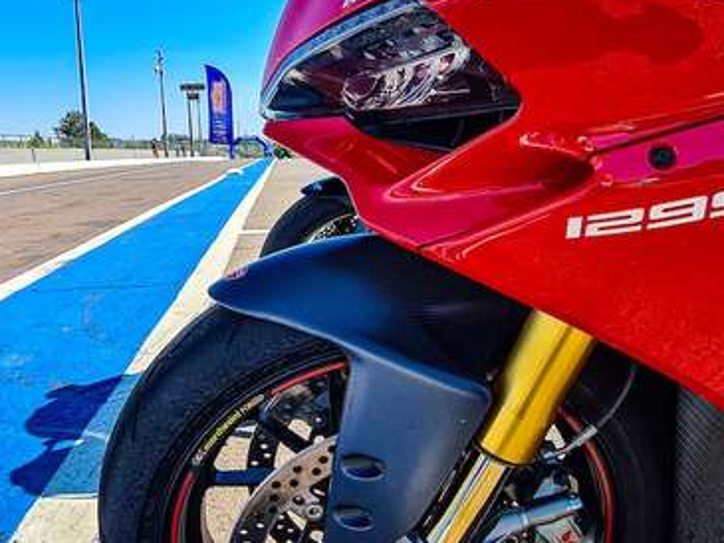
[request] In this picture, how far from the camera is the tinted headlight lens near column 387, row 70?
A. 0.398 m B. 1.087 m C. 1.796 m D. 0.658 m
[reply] D
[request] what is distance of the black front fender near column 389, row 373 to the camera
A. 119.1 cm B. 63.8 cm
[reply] B
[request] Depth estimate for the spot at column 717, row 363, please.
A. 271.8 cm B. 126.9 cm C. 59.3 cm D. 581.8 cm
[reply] C
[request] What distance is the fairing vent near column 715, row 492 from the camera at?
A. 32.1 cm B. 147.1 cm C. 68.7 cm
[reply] C
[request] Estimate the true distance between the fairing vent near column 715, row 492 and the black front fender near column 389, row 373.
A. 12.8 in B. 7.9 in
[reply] A
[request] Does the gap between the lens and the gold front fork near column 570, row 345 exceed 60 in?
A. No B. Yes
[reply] A
